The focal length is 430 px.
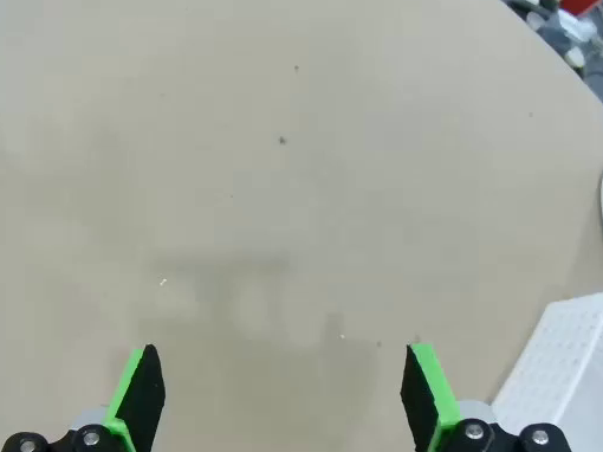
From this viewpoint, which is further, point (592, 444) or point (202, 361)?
point (592, 444)

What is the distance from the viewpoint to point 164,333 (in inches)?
9.17

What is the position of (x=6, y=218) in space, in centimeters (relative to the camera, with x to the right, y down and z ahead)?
(-18.2, -0.6, 22.1)

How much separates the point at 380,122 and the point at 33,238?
0.771 ft

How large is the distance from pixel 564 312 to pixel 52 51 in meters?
0.40

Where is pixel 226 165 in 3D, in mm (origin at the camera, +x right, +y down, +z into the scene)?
(-45, -37, 256)

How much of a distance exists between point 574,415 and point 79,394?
368 mm

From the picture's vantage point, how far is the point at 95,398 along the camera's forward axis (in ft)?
0.71

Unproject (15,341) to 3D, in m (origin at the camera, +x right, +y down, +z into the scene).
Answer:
(-0.172, 0.069, 0.212)

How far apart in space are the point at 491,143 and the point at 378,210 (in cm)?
11.1

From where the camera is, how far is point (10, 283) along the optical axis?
21.6 centimetres

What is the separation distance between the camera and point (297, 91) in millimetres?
273

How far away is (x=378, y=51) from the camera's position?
0.958 ft

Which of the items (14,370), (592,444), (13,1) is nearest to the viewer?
(14,370)

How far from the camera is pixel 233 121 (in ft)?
0.86

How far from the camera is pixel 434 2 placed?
1.027 feet

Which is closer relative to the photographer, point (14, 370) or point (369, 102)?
point (14, 370)

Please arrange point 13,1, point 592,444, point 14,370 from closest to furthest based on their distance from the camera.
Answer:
1. point 14,370
2. point 13,1
3. point 592,444

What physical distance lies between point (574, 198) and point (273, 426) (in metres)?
0.30

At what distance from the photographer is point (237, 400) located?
0.772 ft

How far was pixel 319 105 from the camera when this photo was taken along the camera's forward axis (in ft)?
0.90

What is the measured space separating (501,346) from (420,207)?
11.7 centimetres
